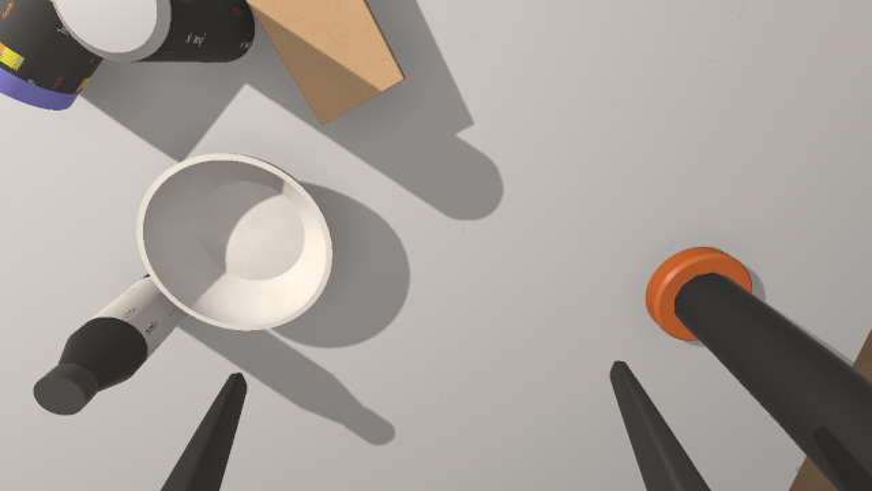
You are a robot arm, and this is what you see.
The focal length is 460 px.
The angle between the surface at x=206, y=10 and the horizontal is 90°.
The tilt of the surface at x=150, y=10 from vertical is 88°.
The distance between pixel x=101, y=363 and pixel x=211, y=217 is 13.1 cm.
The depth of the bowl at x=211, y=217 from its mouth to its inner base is 3.5 cm.
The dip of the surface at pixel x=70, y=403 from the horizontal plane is 0°.
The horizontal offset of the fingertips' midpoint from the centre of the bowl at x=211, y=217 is 15.0 cm.
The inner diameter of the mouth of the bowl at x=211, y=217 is 13.7 cm.
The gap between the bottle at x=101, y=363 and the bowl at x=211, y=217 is 0.6 cm.
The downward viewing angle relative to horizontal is 68°.
